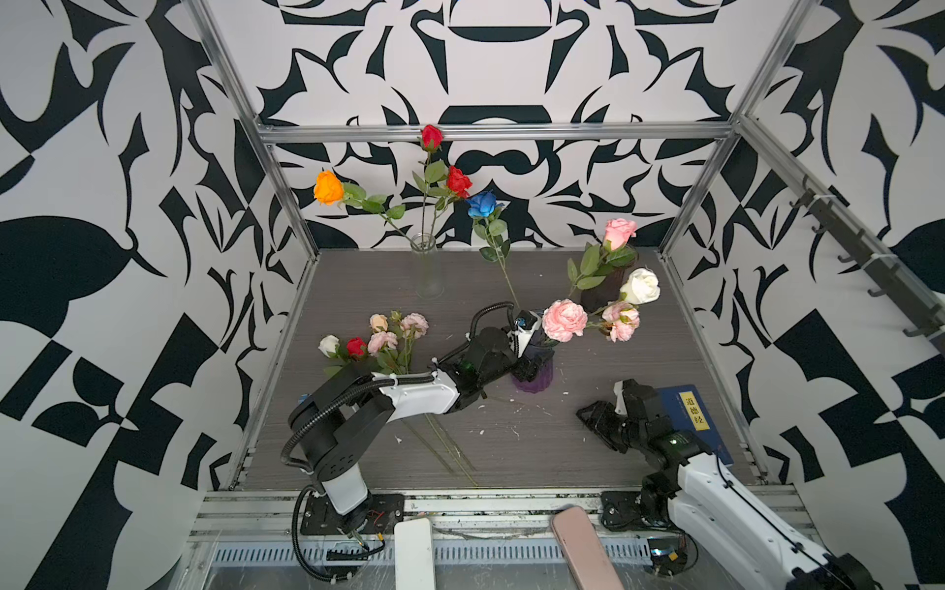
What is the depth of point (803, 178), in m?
0.694
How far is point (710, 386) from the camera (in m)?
0.952
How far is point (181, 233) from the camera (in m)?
0.726
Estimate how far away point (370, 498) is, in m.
0.662
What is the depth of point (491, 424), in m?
0.880
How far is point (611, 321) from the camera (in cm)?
65.4
